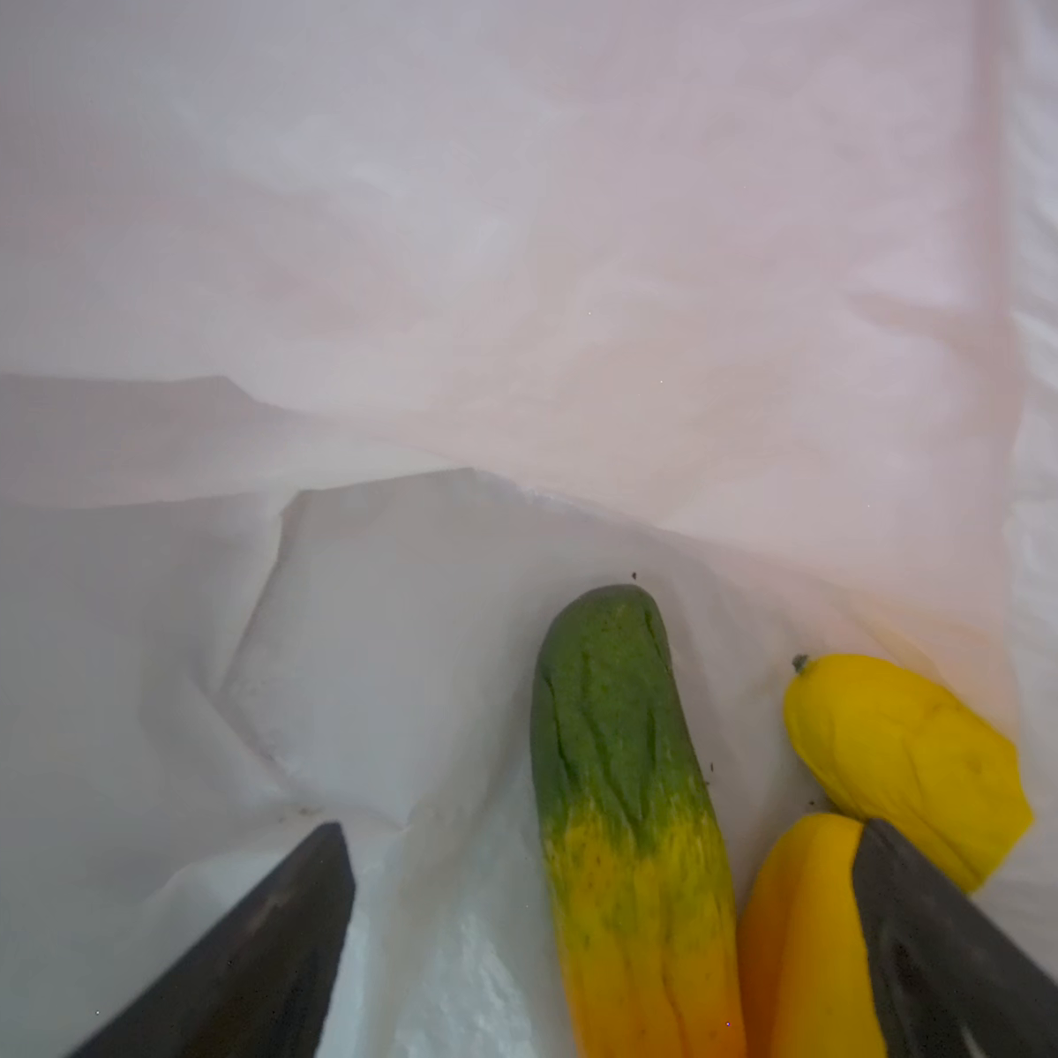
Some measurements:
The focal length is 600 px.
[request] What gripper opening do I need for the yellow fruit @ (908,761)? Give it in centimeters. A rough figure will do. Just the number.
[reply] 4
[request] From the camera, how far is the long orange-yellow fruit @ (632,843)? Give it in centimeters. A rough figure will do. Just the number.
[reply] 15
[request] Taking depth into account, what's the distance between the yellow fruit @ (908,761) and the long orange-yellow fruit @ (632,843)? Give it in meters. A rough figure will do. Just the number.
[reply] 0.09
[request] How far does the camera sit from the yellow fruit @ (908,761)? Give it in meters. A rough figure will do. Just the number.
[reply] 0.17
